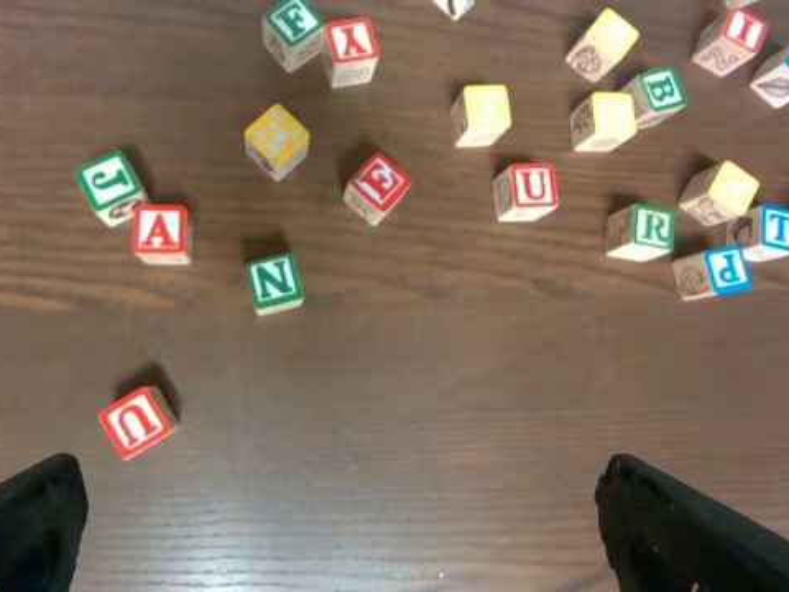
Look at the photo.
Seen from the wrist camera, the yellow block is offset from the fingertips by four centimetres to the left.
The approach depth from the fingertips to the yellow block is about twenty-seven centimetres.
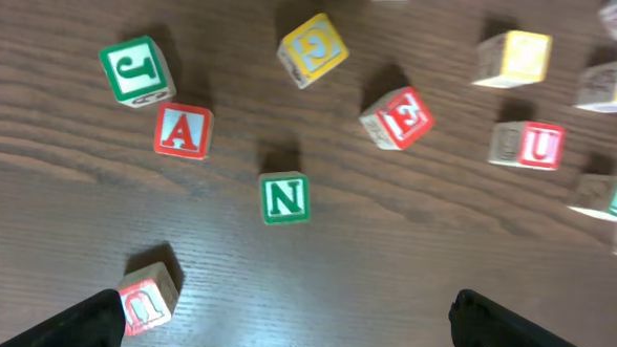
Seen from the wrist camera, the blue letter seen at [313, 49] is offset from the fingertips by two centimetres to the right.
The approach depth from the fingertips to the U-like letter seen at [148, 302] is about nine centimetres.
